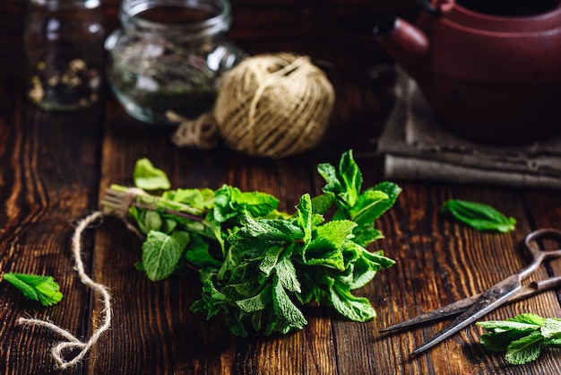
Depth reading at the loose twine string? Use inches. Digits only.
Answer:
31.0
Say how much deeper the ball of twine near <273, 105> sits than the scissors blade near <476, 310>. Use inches. Digits only.
Answer:
5.5
For the log: distance between the green mint leaf near <479, 215> and the ball of twine near <273, 105>? Use inches. Digits only.
Answer:
6.5
Distance from camera: which is greater, the tied mint bundle or the green mint leaf near <479, 215>?
Answer:
green mint leaf
what's the real distance the tied mint bundle near <263, 245> to the loose twine string near <90, 284>
Use inches. Digits only.
Answer:
5.0
